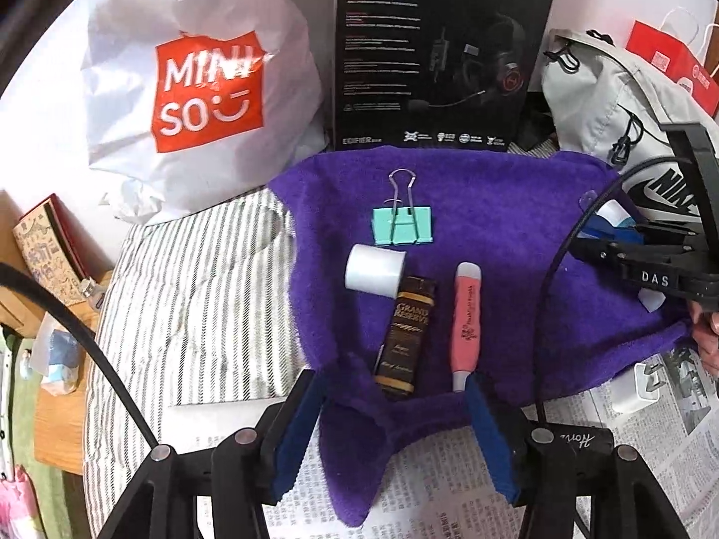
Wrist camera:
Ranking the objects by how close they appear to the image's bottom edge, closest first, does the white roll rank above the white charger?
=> no
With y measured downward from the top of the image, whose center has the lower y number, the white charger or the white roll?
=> the white roll
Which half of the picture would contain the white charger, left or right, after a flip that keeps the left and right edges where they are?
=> right
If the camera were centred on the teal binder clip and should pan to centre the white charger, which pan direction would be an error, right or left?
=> left
